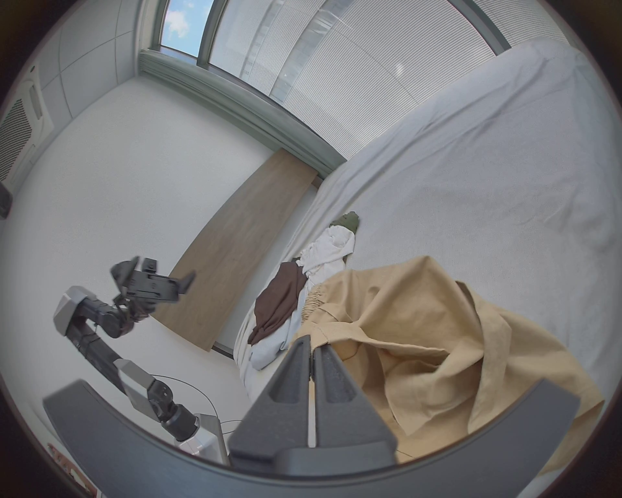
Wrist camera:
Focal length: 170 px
In the depth comparison of the spot at 422,224 and the spot at 420,173, the closer one is the spot at 422,224.
In this image, the depth of the spot at 174,170 is roughly 87.7 centimeters.
The scene depth at the spot at 286,155 is 127.2 centimeters.
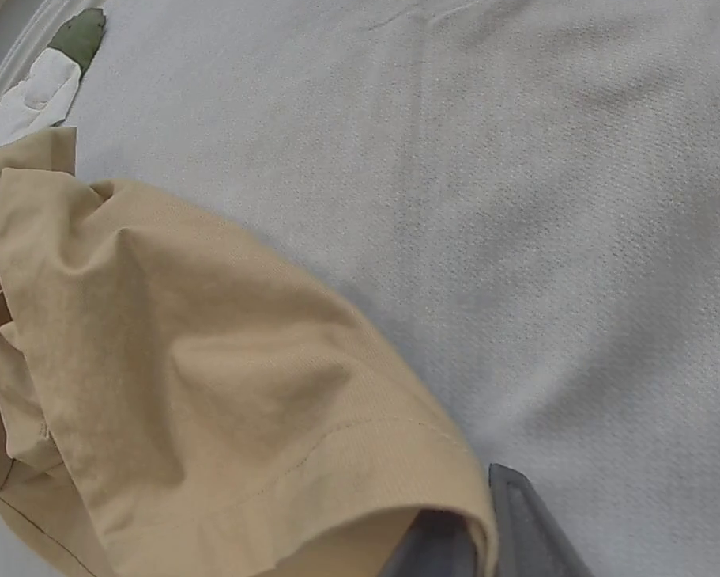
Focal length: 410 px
In the depth comparison of the spot at 465,170 and the spot at 630,167, the closer one is the spot at 630,167.
In this image, the depth of the spot at 394,185 is roughly 15.1 centimeters.
The scene depth at the spot at 690,418 is 8.4 centimeters.
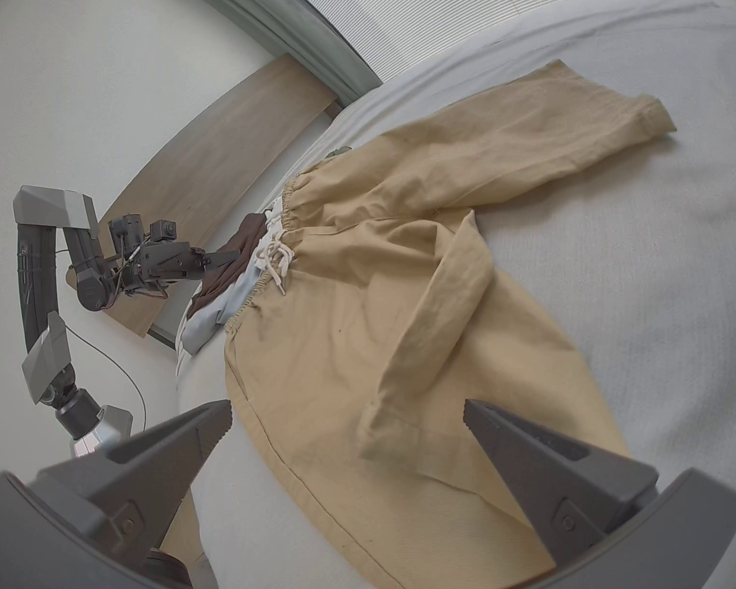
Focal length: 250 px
In the depth comparison of the spot at 431,66 and the spot at 402,128, the closer one is the spot at 402,128.
In this image, the depth of the spot at 434,329 is roughly 11.7 centimeters.
The scene depth at the spot at 475,275 is 12.2 centimeters.
